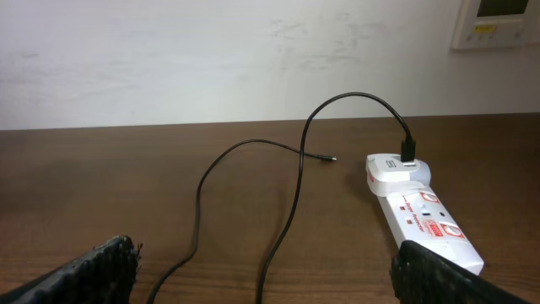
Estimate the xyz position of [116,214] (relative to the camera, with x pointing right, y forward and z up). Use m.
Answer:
(-0.210, 0.378, -0.089)

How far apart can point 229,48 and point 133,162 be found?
290mm

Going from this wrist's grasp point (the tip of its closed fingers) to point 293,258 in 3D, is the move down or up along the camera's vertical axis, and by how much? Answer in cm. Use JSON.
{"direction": "down", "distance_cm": 8.3}

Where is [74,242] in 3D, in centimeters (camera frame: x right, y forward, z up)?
(-23.9, 33.6, -11.4)

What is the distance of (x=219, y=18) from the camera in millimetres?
529

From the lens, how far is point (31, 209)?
0.40 meters

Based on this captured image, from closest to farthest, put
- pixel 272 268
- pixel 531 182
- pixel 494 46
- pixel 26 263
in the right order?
1. pixel 272 268
2. pixel 26 263
3. pixel 531 182
4. pixel 494 46

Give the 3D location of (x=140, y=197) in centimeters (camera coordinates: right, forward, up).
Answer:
(-19.1, 40.9, -6.9)

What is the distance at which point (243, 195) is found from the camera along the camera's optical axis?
39.8 cm

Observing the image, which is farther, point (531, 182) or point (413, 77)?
point (413, 77)

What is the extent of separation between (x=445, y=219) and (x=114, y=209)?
0.42 metres

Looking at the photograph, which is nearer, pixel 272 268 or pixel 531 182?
pixel 272 268

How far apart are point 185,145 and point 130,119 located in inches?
7.83

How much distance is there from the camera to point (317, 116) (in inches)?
24.45

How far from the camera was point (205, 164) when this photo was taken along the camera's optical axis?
1.577ft

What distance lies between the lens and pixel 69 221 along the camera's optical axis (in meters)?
0.37

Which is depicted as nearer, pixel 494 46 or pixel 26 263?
pixel 26 263

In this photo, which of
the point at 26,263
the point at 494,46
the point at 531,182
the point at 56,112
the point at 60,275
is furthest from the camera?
the point at 56,112

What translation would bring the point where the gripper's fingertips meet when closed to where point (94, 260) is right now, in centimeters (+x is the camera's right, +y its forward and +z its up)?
(-4.7, -2.1, 0.5)

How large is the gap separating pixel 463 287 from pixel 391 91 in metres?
0.59

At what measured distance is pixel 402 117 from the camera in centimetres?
60.8

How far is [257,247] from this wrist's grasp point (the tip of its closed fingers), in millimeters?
233

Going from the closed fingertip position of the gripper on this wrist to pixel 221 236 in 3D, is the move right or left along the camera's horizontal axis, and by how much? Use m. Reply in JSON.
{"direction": "left", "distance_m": 0.056}

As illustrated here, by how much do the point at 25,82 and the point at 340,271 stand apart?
2.479 ft

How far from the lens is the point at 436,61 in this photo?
550mm

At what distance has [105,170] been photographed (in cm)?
48.3

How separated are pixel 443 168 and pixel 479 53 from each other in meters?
0.28
